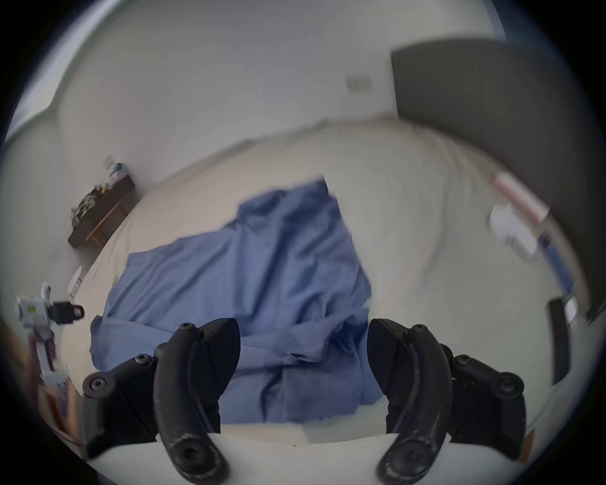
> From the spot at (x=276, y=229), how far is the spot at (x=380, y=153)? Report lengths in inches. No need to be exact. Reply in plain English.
The 3D distance between the spot at (x=276, y=229) and the spot at (x=380, y=153) comes to 19 in.
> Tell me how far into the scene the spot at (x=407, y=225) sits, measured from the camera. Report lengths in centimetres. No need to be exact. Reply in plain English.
The spot at (x=407, y=225) appears at a camera distance of 30 cm.
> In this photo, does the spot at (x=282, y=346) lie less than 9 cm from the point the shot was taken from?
no
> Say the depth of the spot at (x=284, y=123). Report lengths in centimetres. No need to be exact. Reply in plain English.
Along the camera's viewing axis, the spot at (x=284, y=123) is 102 cm out.
